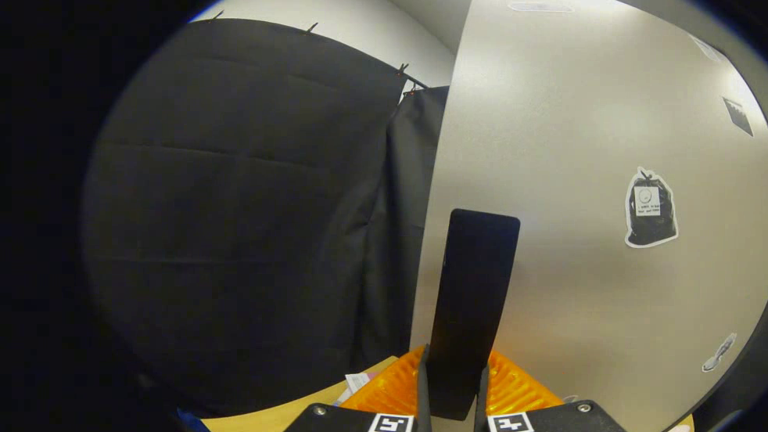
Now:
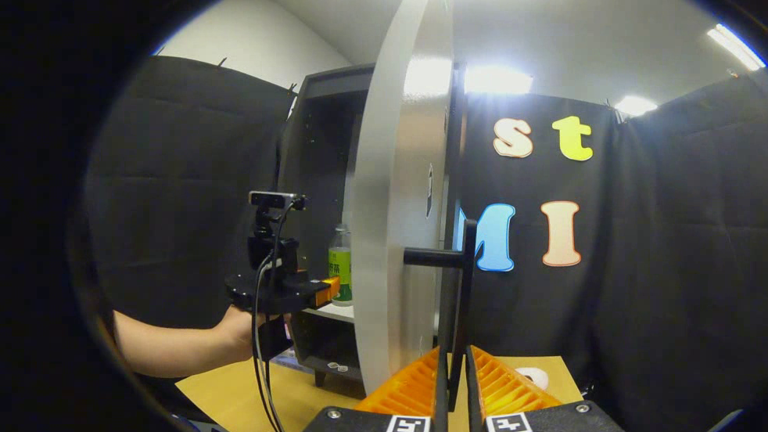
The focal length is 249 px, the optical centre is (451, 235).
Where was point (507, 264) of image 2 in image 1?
hidden
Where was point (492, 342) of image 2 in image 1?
hidden
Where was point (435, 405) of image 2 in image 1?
on the gripper
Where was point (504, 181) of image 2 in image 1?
hidden
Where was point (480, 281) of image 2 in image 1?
hidden
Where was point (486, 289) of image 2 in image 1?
hidden
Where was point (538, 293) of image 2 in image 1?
hidden
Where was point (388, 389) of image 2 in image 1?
on the gripper
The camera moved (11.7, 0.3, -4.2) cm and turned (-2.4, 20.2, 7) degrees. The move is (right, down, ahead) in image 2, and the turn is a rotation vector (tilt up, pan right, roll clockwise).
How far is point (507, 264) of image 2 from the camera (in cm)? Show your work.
Same point in image 1: hidden, so can't triangulate
Depth ≈ 94.8 cm
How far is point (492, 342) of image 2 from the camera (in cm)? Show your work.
Same point in image 1: hidden, so can't triangulate
Depth ≈ 90.7 cm
